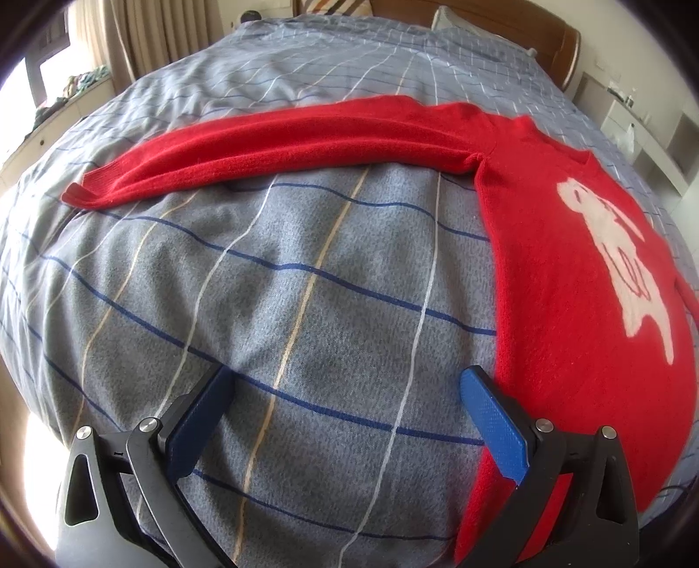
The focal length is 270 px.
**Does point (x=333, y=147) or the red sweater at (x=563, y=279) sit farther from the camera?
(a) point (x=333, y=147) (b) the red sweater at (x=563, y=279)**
(a) point (x=333, y=147)

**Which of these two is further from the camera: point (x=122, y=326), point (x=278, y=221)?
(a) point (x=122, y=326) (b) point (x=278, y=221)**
(b) point (x=278, y=221)

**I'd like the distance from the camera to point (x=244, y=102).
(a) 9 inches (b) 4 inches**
(a) 9 inches

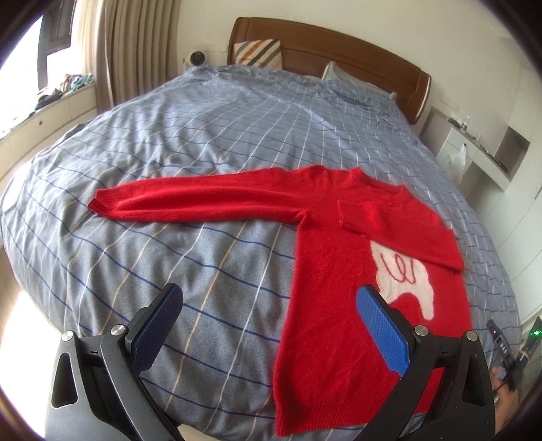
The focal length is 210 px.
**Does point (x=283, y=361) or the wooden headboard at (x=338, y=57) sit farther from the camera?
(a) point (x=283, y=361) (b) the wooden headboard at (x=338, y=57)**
(b) the wooden headboard at (x=338, y=57)

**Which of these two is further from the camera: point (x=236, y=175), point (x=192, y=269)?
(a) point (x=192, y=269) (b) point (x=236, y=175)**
(b) point (x=236, y=175)

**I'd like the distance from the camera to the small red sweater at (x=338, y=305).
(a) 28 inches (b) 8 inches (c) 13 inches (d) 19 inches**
(b) 8 inches

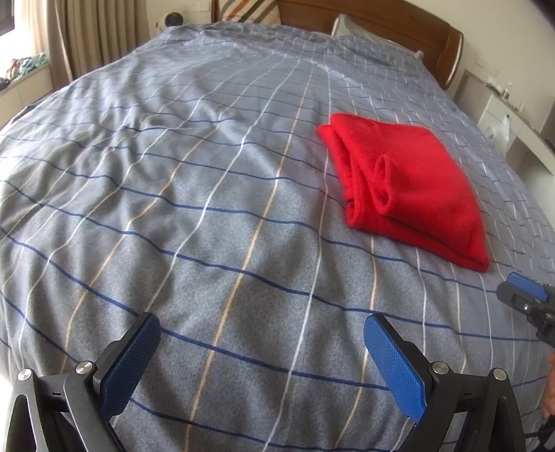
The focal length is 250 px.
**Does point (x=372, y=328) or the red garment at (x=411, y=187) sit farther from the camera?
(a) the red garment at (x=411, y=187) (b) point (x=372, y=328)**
(a) the red garment at (x=411, y=187)

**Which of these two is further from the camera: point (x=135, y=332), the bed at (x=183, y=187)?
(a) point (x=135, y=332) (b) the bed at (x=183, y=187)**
(b) the bed at (x=183, y=187)

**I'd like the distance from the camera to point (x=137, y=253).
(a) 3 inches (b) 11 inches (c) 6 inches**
(c) 6 inches

